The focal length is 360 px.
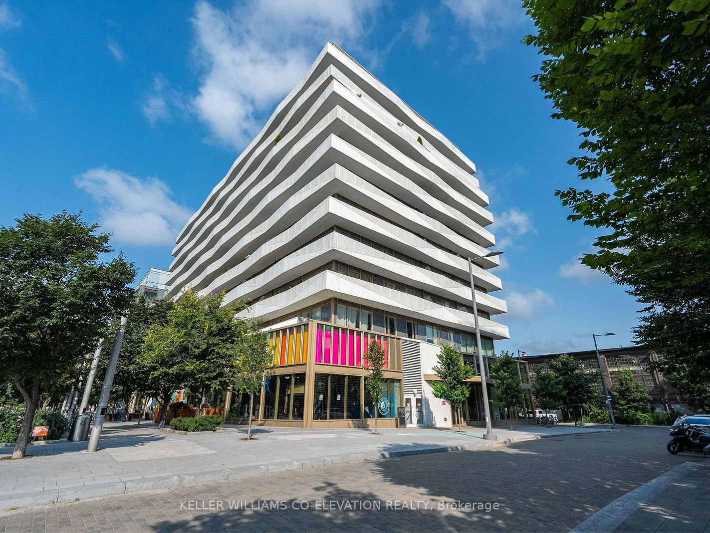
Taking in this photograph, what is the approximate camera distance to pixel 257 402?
93.4ft

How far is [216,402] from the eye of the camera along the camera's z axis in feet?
112

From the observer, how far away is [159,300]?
3357 cm

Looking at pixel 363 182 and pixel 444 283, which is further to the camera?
pixel 444 283

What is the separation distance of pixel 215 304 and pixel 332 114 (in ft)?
63.6

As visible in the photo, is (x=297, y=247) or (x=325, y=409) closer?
(x=325, y=409)

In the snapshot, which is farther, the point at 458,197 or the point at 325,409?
the point at 458,197

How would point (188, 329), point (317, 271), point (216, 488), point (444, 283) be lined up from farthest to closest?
point (444, 283) > point (317, 271) > point (188, 329) > point (216, 488)

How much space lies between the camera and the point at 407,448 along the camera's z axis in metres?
14.2

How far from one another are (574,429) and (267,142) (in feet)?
139

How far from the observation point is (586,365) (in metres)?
73.0

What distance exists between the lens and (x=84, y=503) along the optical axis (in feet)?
20.6

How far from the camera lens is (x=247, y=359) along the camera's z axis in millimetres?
18395

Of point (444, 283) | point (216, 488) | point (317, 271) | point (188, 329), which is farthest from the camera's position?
point (444, 283)

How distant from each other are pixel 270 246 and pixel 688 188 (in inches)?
1222

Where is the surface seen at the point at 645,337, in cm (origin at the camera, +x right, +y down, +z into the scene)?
(1373, 335, 1765)

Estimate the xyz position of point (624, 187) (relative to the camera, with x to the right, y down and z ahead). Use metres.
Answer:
(4.66, -1.38, 6.44)

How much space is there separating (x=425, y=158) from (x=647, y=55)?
37.4 meters

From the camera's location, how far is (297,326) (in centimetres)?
2674

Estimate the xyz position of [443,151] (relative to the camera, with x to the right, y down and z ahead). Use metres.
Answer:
(11.57, -15.21, 48.09)

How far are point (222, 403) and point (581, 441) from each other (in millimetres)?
28371

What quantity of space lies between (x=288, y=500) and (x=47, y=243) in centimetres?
1095

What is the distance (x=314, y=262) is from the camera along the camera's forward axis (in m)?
30.4
